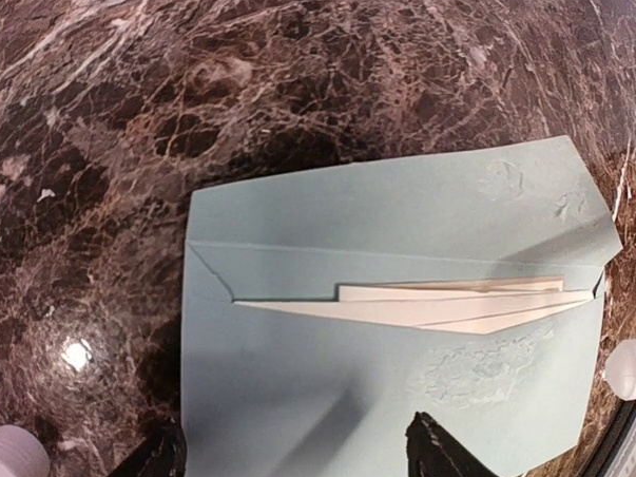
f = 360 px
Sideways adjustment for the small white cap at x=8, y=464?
left 8.4 cm
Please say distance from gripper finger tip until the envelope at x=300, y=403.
approximately 1.7 cm
